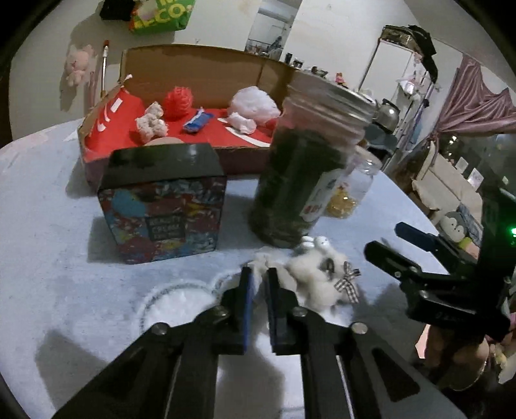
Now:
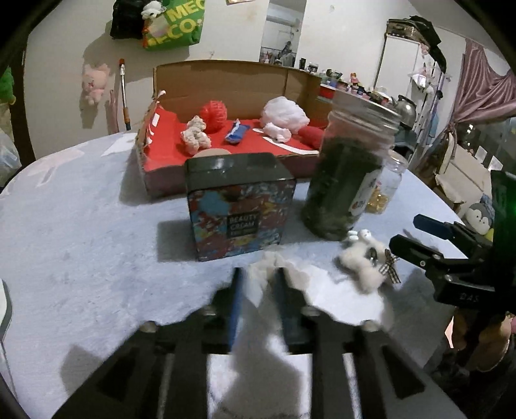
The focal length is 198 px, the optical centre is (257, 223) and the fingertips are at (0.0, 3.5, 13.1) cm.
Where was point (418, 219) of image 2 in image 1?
[400, 227]
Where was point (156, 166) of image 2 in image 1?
[94, 157]
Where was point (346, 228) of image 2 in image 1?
[299, 234]
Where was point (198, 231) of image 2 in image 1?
[117, 232]
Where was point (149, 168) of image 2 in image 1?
[88, 158]
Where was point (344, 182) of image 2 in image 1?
[297, 181]
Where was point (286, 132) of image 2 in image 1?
[250, 123]
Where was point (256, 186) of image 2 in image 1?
[174, 183]
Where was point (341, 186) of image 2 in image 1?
[292, 186]
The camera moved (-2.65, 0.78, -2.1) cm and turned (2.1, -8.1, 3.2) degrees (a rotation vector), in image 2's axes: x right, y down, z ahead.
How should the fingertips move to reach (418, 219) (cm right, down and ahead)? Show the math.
In image 1: (400, 227)
Lens distortion: too large to triangulate
Depth ≈ 18.5 cm
Right of the camera ≈ 19.9 cm
Down from the camera ≈ -0.5 cm
Offset = (right, down, depth) - fingertips = (19.9, -0.5, 18.5) - (0.0, 3.5, 13.1) = (19.9, -4.0, 5.4) cm
Would the fingertips close on that exact spot? no
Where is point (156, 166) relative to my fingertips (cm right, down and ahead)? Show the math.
In image 1: (94, 157)
Lens distortion: too large to triangulate
Depth ≈ 15.3 cm
Right of the camera ≈ -8.9 cm
Down from the camera ≈ -5.0 cm
Offset = (right, down, depth) - fingertips = (-8.9, -5.0, 15.3) - (0.0, 3.5, 13.1) = (-8.9, -8.5, 2.2) cm
Would the fingertips close on that exact spot? no
